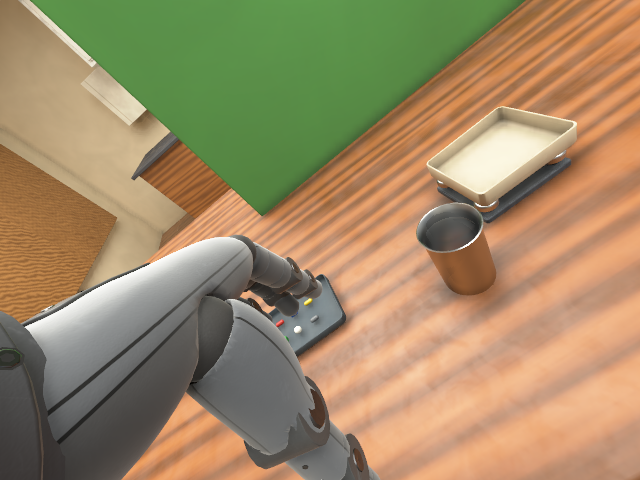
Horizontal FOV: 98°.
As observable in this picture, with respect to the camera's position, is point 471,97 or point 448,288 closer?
point 448,288

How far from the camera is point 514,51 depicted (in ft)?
2.043

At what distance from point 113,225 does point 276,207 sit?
337.3 cm

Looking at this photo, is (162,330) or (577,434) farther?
(577,434)

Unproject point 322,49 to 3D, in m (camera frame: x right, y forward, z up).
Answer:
(0.006, 0.645, 0.438)

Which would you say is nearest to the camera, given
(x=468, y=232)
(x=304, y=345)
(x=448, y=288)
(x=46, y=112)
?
(x=468, y=232)

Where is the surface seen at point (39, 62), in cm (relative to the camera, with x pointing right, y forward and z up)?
(-268.6, 268.1, 169.9)

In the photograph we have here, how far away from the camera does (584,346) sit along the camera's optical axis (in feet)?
0.916

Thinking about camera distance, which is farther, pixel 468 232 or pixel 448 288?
pixel 448 288

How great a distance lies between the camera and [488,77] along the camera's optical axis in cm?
62.0

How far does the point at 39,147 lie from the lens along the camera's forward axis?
9.949 ft

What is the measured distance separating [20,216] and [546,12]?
347.0 cm

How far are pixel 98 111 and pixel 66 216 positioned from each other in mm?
1197

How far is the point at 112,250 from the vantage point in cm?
302.8

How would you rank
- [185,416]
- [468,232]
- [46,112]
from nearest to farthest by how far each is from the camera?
[468,232] → [185,416] → [46,112]

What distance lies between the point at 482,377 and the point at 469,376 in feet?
0.043

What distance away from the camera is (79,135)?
3080 millimetres

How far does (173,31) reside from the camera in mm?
551

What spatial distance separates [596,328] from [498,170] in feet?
0.776

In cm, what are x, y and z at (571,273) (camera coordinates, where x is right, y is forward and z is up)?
(28.8, 32.1, -3.8)

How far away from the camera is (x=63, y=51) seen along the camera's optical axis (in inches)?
105.87

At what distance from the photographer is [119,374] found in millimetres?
53

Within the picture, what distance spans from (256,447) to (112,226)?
3.836 m
